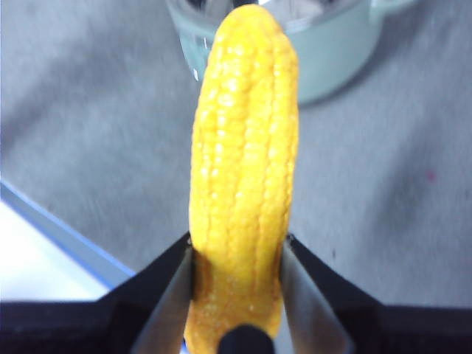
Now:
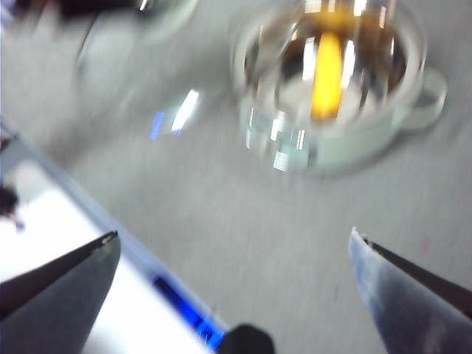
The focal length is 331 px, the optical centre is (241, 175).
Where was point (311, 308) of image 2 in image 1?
hidden
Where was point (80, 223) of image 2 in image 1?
[11, 220]
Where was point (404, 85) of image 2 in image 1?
out of view
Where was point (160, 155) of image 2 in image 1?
[98, 125]
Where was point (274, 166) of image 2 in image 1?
hidden
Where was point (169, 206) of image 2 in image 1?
[117, 182]
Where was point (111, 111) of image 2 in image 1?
[34, 85]
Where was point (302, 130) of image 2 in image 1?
hidden
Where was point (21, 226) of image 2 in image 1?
out of view
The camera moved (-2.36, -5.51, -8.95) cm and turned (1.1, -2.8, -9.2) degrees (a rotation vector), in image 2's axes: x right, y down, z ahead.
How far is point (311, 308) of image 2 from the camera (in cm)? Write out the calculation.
Same point in image 1: hidden, so can't triangulate
Depth: about 42.7 cm
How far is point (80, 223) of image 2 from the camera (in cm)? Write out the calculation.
Same point in image 1: (11, 220)
Lens distortion: small
Without the rotation = (11, 220) rotated by (-1.1, 2.8, 9.2) degrees = (29, 190)
Shift in x = 29 - 80 = -51 px
Pixels from centre = 29 - 241 = -212 px
Depth = (focal length * move right - pixels from centre * move ahead) / shift = (331 * (-2.36) - (-212) * (-8.95)) / (-51) = (-781.16 - 1897.4) / (-51) = -2678.56 / (-51) = 52.5 cm
